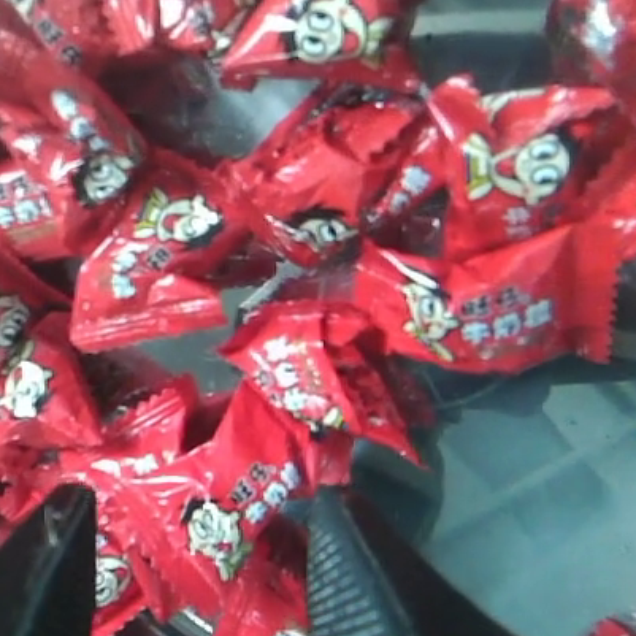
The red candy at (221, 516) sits 0.8 in from the gripper's fingertips.
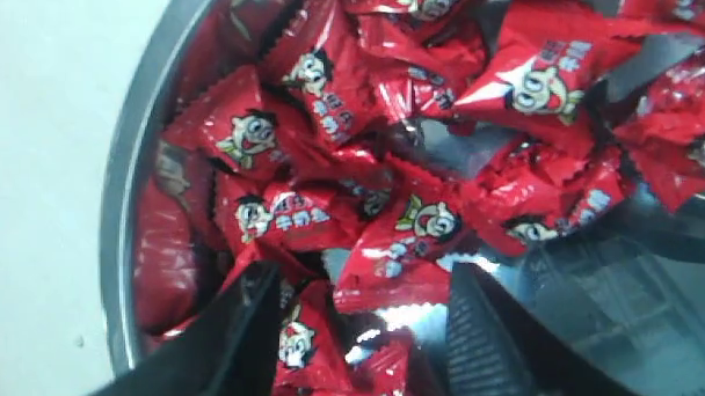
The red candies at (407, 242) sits 0.8 in from the gripper's fingertips.
